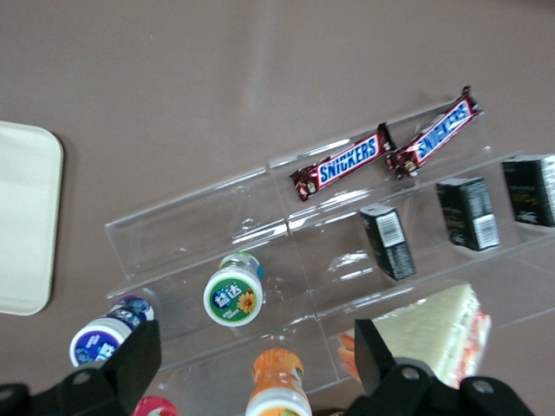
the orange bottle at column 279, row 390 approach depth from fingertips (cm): 10.4
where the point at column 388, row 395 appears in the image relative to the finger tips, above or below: below
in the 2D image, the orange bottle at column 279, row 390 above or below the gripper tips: below
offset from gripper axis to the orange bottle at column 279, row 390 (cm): right: 0.8 and down: 11.0
